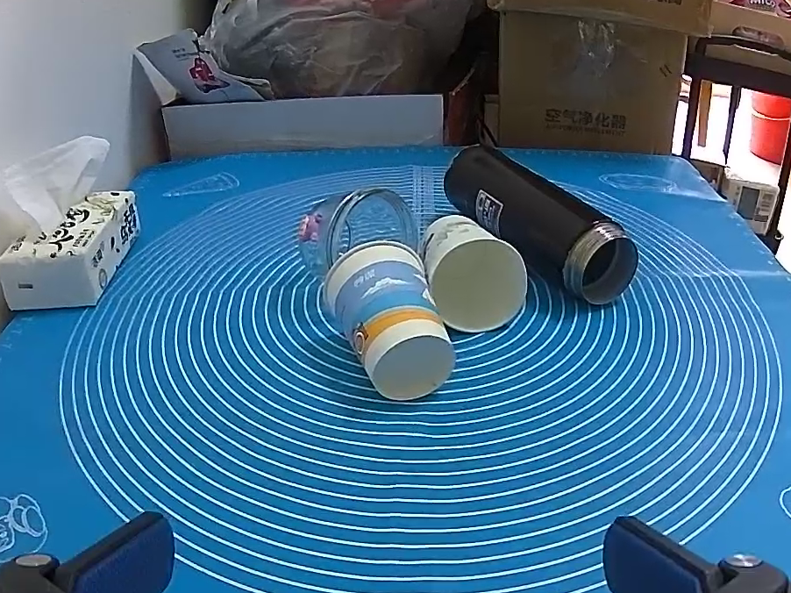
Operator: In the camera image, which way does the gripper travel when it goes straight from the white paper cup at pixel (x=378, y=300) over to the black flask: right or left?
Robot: Right.
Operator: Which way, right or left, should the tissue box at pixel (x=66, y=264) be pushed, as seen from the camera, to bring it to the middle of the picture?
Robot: Right.
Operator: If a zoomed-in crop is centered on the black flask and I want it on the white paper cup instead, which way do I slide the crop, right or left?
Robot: Left.
